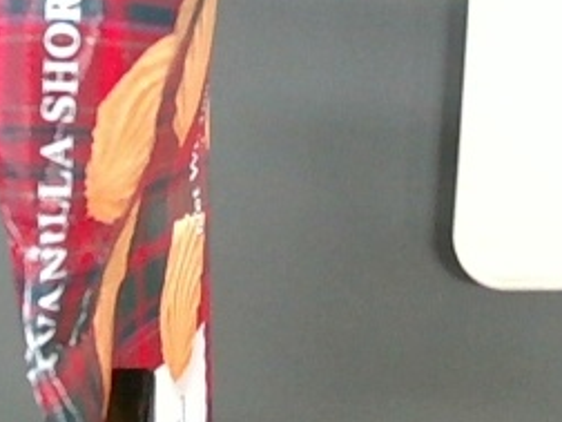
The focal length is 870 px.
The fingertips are 38.0 cm off the tabletop.
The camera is 53.1 cm above the tabletop.
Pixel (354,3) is 0.0 cm above the tabletop.
